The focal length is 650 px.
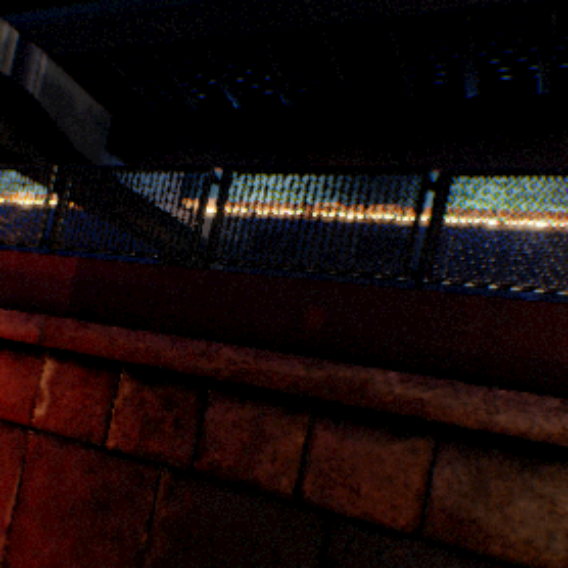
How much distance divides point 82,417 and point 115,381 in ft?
2.09

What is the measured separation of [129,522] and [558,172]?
5619 millimetres

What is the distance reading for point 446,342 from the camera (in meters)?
6.55

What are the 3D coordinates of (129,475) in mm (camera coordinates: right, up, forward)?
(-1789, -2231, 7183)

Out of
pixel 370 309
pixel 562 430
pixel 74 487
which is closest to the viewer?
pixel 562 430

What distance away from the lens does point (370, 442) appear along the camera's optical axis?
632 centimetres

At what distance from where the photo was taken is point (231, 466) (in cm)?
674

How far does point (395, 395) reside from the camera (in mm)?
6203

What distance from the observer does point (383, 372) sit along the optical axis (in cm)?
629

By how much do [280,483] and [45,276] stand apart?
4.36 meters

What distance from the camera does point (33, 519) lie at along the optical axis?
7482 mm

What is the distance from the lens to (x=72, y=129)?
22285 mm

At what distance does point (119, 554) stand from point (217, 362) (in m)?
2.52

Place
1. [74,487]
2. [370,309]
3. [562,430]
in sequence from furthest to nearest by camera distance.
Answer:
[74,487] → [370,309] → [562,430]

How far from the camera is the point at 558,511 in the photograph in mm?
5667

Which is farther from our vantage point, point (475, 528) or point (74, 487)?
point (74, 487)

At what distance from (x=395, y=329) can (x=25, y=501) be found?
494 cm

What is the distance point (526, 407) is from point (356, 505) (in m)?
1.74

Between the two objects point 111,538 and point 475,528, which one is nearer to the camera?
point 475,528

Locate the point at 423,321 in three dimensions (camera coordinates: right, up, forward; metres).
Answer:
(1.31, -0.42, 6.67)

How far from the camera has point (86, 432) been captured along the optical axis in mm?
7480

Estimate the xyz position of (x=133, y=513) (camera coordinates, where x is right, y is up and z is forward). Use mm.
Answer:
(-1715, -2645, 7042)
